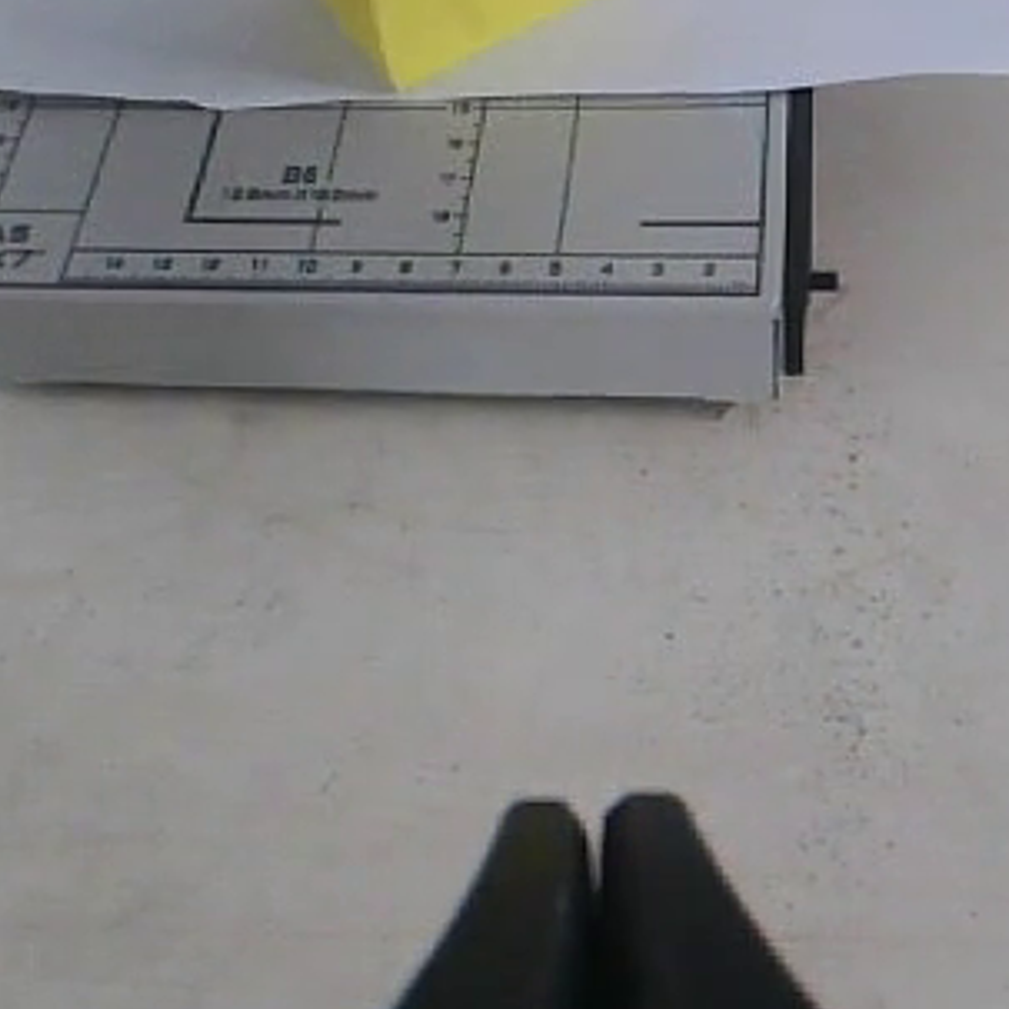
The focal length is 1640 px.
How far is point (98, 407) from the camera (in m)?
0.36
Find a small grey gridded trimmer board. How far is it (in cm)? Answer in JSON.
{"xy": [527, 244], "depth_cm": 32.6}
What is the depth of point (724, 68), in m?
0.34
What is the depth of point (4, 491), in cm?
35.3
